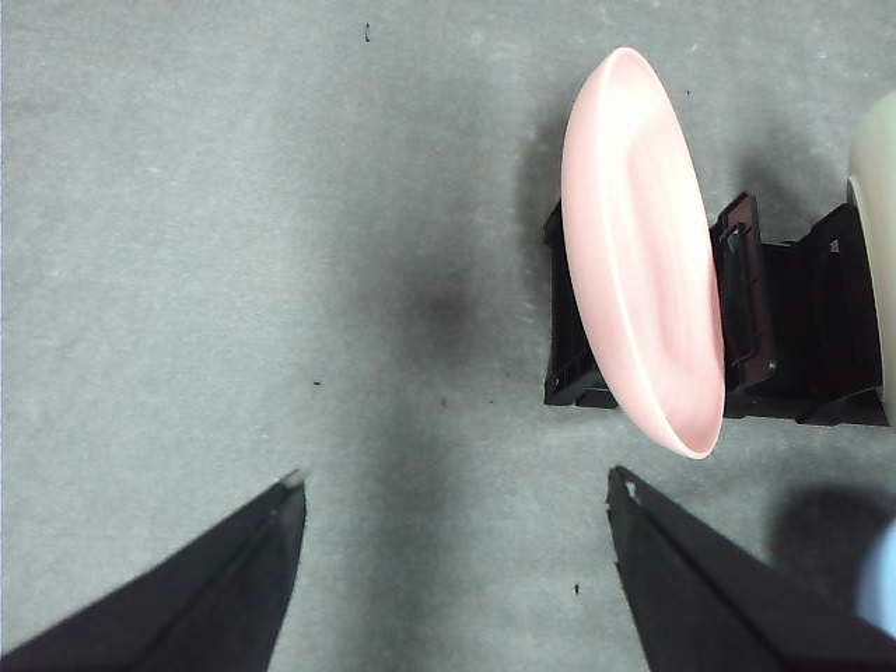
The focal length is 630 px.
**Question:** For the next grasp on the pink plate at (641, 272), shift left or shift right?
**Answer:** right

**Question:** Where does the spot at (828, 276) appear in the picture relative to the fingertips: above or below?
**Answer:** above

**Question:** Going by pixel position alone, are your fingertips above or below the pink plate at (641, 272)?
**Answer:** below

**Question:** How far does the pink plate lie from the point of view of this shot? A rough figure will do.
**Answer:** 0.37 m

